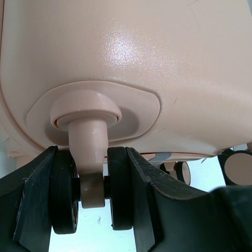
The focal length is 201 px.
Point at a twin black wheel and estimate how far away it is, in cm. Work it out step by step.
Pixel: (64, 194)
Edges: (64, 150), (64, 233)
Size in the image = 233 − 150 = 83 px
True size ≈ 4.7 cm
Distance from the camera = focal length × true size / size in the image = 201 × 4.7 / 83 = 11.4 cm
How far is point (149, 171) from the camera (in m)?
0.093
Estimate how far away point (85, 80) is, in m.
0.111
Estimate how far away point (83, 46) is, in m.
0.111
